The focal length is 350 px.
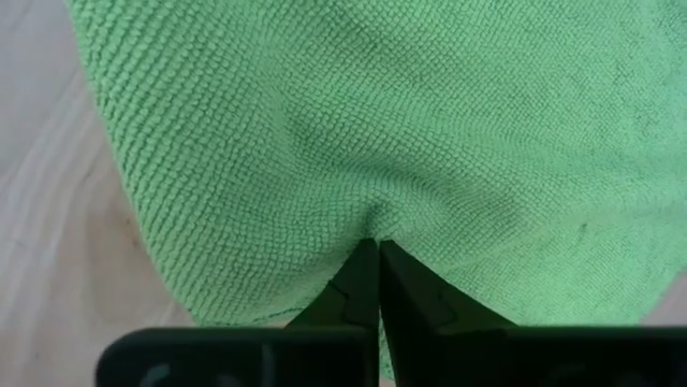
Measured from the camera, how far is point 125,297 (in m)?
0.10

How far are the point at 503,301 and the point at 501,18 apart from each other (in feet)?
0.36

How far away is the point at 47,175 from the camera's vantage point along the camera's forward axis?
85 mm

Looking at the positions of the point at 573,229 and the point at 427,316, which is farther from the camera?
the point at 573,229

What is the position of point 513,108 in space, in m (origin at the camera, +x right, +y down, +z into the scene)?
(0.060, -0.032, 0.125)

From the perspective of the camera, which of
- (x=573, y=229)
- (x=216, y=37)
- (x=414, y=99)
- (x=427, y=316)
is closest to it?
(x=427, y=316)

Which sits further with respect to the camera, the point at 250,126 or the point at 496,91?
the point at 496,91

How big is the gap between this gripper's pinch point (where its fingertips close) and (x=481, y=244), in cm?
4.6

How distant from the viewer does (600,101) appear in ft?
0.45

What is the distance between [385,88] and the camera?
0.348 ft

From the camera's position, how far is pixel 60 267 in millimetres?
92

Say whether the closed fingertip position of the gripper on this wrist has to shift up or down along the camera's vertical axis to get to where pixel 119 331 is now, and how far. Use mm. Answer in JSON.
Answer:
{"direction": "down", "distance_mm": 20}

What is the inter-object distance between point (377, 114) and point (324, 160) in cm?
2.1

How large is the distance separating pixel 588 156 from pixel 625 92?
2.9 cm

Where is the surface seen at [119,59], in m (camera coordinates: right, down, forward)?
(-0.051, -0.031, 0.077)

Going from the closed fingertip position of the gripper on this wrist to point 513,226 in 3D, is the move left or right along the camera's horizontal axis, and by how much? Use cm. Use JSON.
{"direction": "right", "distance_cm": 5.4}

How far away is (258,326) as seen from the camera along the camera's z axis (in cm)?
10.9

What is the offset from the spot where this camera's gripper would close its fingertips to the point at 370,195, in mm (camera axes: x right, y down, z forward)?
(-2, -20, 1)

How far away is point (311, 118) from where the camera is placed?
10.1cm

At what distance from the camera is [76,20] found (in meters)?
0.07

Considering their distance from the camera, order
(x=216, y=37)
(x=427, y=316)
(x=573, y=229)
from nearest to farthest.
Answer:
(x=427, y=316)
(x=216, y=37)
(x=573, y=229)

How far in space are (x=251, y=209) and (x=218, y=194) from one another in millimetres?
11

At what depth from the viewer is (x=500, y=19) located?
11.3 cm

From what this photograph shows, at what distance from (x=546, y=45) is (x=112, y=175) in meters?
0.14

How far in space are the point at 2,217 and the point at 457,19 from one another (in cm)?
13.6

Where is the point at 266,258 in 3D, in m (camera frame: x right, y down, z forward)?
(-0.023, 0.018, 0.101)

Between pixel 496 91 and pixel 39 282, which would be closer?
pixel 39 282
